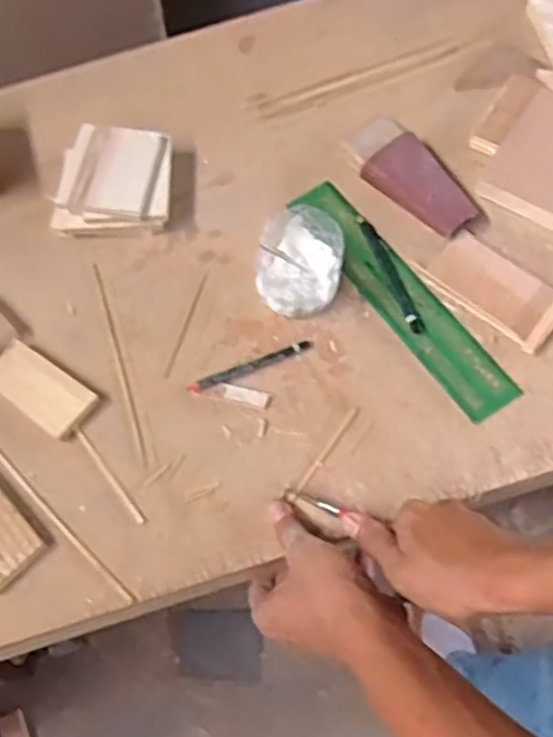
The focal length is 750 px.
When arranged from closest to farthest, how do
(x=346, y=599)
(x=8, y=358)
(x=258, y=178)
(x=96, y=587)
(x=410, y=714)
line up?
(x=410, y=714) → (x=346, y=599) → (x=96, y=587) → (x=8, y=358) → (x=258, y=178)

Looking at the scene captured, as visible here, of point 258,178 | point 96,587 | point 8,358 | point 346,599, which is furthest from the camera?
point 258,178

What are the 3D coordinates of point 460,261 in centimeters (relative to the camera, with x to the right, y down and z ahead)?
(14.8, -8.6, 63.7)

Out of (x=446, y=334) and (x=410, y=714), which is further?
(x=446, y=334)

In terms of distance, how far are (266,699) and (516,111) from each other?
0.944 meters

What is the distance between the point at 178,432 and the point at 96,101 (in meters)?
0.345

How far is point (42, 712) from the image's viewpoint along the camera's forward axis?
116.7 centimetres

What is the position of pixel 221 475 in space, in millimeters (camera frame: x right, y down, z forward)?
(-42, 82, 568)

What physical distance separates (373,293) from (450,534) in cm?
23.3

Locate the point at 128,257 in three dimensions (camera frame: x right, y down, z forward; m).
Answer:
(-0.129, -0.096, 0.659)

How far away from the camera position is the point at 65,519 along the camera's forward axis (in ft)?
1.815

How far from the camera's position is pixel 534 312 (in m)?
0.621

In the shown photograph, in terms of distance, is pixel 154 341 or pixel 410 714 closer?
pixel 410 714

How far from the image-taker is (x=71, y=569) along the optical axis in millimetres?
533

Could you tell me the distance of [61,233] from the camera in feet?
2.160

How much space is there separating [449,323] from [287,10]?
1.252ft

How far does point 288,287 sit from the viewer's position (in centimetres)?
62.0

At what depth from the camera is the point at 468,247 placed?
0.645 metres

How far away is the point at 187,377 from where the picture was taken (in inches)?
23.90

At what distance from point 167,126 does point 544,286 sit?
0.365 m

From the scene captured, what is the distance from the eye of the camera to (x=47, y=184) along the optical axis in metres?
0.699

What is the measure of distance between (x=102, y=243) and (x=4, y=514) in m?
0.254

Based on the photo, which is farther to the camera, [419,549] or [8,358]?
[8,358]
